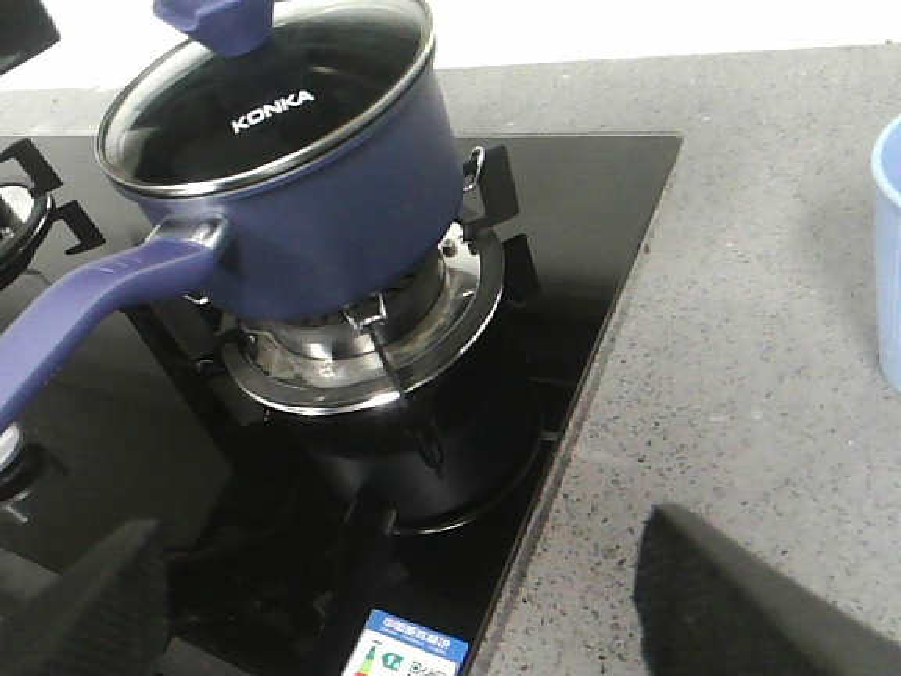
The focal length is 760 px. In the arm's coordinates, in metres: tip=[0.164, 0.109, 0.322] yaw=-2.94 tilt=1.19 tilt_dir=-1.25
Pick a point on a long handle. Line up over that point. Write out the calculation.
Long handle: at (41, 352)
Where the gripper would land: below the image
Gap right in the image ≈ -0.129 m
Gap up in the image ≈ 0.120 m
Image right, in the arm's axes = (cos(yaw), sin(yaw)) = (cos(-2.94), sin(-2.94)) = (-0.980, -0.200)
Image up, in the arm's axes = (-sin(yaw), cos(yaw)) = (0.200, -0.980)
Move = gap right × image right + gap up × image up = -0.129 × (-0.980, -0.200) + 0.120 × (0.200, -0.980) = (0.150, -0.092) m
New position = tip + move = (0.164, 0.109) + (0.150, -0.092) = (0.314, 0.017) m
Distance to move = √(0.150² + (-0.092)²) = 0.176 m
Lined up already (within 0.02 m)? 0.176 ≥ 0.02, so no
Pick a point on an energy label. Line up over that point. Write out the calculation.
Energy label: at (401, 675)
Where the gripper would land: below the image
Gap right in the image ≈ -0.062 m
Gap up in the image ≈ 0.073 m
Image right, in the arm's axes = (cos(yaw), sin(yaw)) = (cos(-2.94), sin(-2.94)) = (-0.980, -0.200)
Image up, in the arm's axes = (-sin(yaw), cos(yaw)) = (0.200, -0.980)
Move = gap right × image right + gap up × image up = -0.062 × (-0.980, -0.200) + 0.073 × (0.200, -0.980) = (0.075, -0.059) m
New position = tip + move = (0.164, 0.109) + (0.075, -0.059) = (0.239, 0.050) m
Distance to move = √(0.075² + (-0.059)²) = 0.095 m
Lined up already (within 0.02 m)? 0.095 ≥ 0.02, so no
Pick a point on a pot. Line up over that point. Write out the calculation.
Pot: at (330, 212)
Where the gripper would land: below the image
Gap right in the image ≈ -0.049 m
Gap up in the image ≈ 0.216 m
Image right, in the arm's axes = (cos(yaw), sin(yaw)) = (cos(-2.94), sin(-2.94)) = (-0.980, -0.200)
Image up, in the arm's axes = (-sin(yaw), cos(yaw)) = (0.200, -0.980)
Move = gap right × image right + gap up × image up = -0.049 × (-0.980, -0.200) + 0.216 × (0.200, -0.980) = (0.091, -0.202) m
New position = tip + move = (0.164, 0.109) + (0.091, -0.202) = (0.255, -0.093) m
Distance to move = √(0.091² + (-0.202)²) = 0.222 m
Lined up already (within 0.02 m)? 0.222 ≥ 0.02, so no
